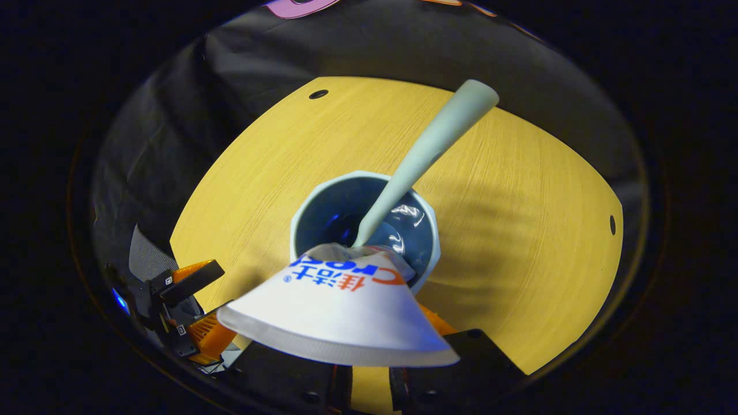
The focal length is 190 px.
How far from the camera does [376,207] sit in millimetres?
94

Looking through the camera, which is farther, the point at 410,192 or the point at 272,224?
the point at 272,224

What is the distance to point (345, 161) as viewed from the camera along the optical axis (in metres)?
0.274

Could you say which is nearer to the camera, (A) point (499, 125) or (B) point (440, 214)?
(B) point (440, 214)

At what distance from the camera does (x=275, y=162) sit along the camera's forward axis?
0.306m

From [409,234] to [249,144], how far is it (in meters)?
0.461

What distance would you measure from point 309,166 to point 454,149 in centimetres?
23.4

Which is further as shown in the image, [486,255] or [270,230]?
[270,230]

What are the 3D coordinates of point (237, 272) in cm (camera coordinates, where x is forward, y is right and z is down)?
(22.9, -21.4, 11.1)

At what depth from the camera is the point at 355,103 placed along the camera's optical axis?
0.352 m

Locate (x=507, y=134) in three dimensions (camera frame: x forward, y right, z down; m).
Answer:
(0.255, 0.271, -0.175)

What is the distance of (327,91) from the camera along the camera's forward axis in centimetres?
41.3

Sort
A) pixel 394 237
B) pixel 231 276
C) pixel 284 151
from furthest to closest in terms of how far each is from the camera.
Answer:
pixel 284 151 → pixel 231 276 → pixel 394 237

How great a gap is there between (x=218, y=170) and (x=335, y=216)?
0.456 metres

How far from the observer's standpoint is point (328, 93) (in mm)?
405

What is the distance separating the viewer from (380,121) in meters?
0.306

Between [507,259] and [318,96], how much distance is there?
58.2 centimetres

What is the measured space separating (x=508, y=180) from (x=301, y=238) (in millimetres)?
285

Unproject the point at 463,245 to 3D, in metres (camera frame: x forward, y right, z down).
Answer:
(0.200, 0.114, 0.045)

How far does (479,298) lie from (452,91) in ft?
1.673

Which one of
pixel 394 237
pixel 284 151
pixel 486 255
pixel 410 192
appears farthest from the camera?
pixel 284 151

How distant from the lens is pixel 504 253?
7.22 inches

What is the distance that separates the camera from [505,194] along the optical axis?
211 mm
